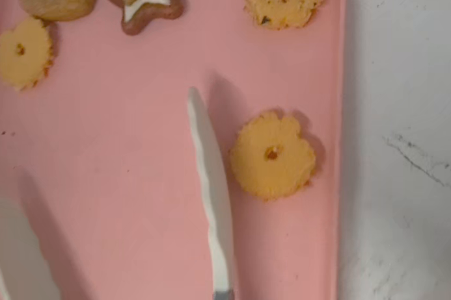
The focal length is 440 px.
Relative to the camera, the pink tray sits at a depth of 0.248 meters.
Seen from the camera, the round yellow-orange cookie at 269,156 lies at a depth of 0.214 meters.
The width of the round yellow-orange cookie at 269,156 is 0.038 meters.
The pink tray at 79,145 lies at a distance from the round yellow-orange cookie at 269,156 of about 0.107 meters.
